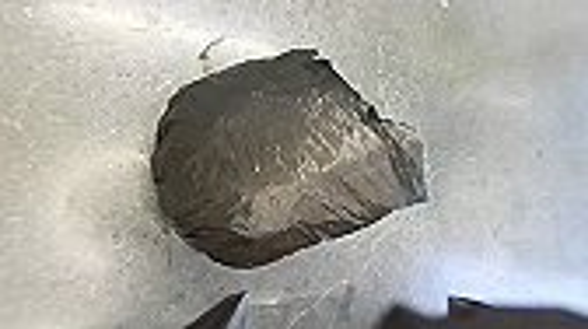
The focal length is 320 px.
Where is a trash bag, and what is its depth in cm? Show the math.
Position in the image: (285, 166)
Edges: (157, 198), (374, 119)
Size in pixels = sqrt((374 - 157)^2 + (198 - 119)^2) = 231 px
Actual size: about 26.8 cm
Distance from the camera = focal length * actual size / size in pixels = 320 * 26.8 / 231 = 37.1 cm
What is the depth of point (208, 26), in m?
0.573
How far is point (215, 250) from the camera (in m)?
0.384
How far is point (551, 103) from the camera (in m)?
1.119
